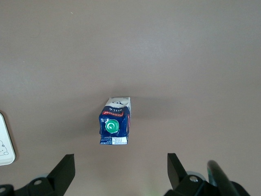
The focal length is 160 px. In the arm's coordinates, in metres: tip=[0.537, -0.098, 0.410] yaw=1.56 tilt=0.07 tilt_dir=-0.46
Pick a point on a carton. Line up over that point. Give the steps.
Carton: pixel (115, 123)
Going straight down, the gripper lands at: (131, 94)
Error right in the picture ≈ -0.032 m
Error up in the picture ≈ -0.037 m
Picture right, in the arm's axes = (cos(yaw), sin(yaw)) = (cos(1.56), sin(1.56)) = (0.011, 1.000)
Picture up, in the arm's axes = (-sin(yaw), cos(yaw)) = (-1.000, 0.011)
Move = error right × picture right + error up × picture up = -0.032 × (0.011, 1.000) + (-0.037) × (-1.000, 0.011) = (0.037, -0.032) m
Goal = tip + move = (0.537, -0.098) + (0.037, -0.032) = (0.574, -0.130) m
Length of the move = √(0.037² + (-0.032)²) = 0.049 m
Already lined up (within 0.02 m)? 0.049 ≥ 0.02, so no
